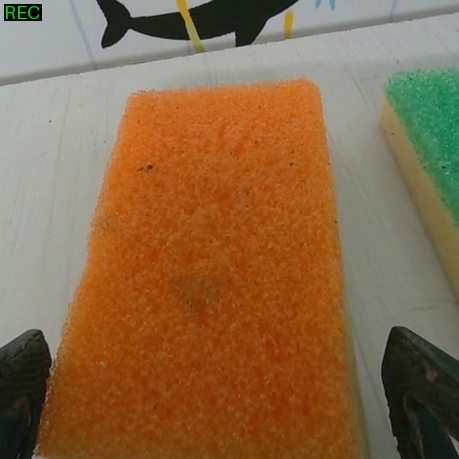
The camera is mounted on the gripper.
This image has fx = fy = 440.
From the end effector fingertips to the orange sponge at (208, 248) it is 2.4 cm.
